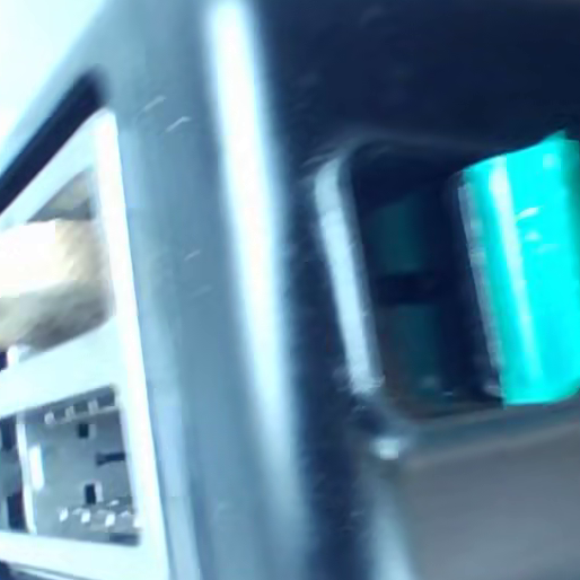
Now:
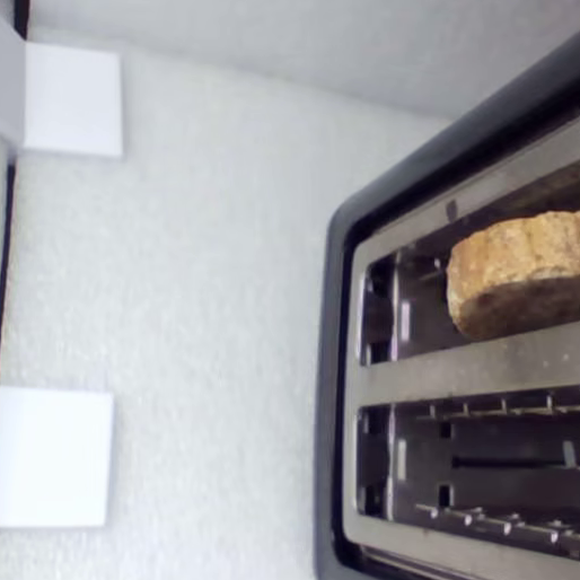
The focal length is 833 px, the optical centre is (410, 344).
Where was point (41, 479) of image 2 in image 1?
out of view
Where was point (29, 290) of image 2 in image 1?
out of view
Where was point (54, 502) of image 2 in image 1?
out of view
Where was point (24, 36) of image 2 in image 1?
out of view
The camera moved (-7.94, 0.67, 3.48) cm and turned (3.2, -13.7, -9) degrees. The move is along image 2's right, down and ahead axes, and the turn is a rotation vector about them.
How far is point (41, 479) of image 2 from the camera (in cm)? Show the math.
In image 1: out of view, so can't triangulate
Estimated depth ≈ 37.9 cm
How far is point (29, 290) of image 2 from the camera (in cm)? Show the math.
In image 1: out of view, so can't triangulate
Estimated depth ≈ 40.7 cm
